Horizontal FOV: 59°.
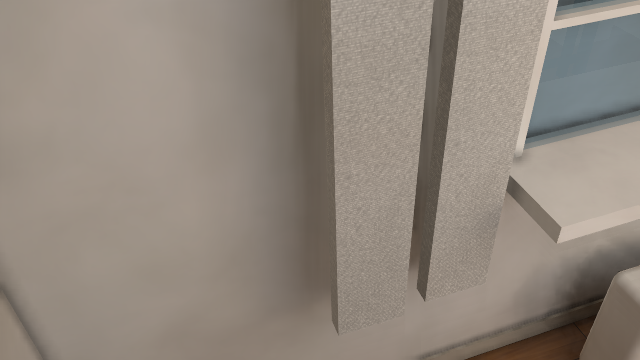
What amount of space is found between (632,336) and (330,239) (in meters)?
1.072

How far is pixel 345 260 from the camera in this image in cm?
125.5

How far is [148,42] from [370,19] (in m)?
0.407

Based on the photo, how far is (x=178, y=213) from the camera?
128.0 centimetres

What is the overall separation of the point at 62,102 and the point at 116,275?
0.466m

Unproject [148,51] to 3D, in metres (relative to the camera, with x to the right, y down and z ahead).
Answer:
(-0.313, -0.235, 1.036)

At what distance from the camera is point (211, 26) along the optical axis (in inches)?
41.22

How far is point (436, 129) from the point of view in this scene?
119.4cm

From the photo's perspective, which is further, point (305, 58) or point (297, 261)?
point (297, 261)

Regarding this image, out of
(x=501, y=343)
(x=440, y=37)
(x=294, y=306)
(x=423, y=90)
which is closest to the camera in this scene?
(x=423, y=90)

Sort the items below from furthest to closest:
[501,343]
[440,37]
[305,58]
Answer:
[501,343], [440,37], [305,58]

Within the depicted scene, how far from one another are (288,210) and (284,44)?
0.434 meters

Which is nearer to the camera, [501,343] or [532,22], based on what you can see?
[532,22]

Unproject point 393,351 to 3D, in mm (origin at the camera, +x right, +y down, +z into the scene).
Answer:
(250, 584, 1932)

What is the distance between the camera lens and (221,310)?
152.1cm

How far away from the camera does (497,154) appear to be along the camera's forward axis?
1242 mm

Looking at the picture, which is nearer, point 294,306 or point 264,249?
point 264,249

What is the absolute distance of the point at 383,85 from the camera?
1.006m

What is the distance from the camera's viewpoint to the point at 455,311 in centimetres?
191.0

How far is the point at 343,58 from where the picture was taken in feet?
3.103

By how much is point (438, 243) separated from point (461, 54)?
1.631 ft

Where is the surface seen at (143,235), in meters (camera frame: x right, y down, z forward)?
(-0.400, 0.126, 1.284)

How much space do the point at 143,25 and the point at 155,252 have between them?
1.809 ft
